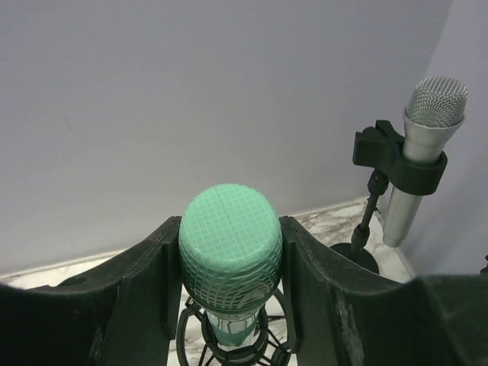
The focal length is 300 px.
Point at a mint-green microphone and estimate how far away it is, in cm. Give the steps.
Pixel: (231, 240)
Edge pixels: (181, 265), (280, 265)
Size in pixels = 280 − 181 = 99 px
Physical size ≈ 3.7 cm
Distance from the camera = focal length × physical size / size in pixels = 300 × 3.7 / 99 = 11.2 cm
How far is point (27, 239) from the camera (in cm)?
57.9
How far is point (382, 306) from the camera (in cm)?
4.2
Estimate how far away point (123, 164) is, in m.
0.49
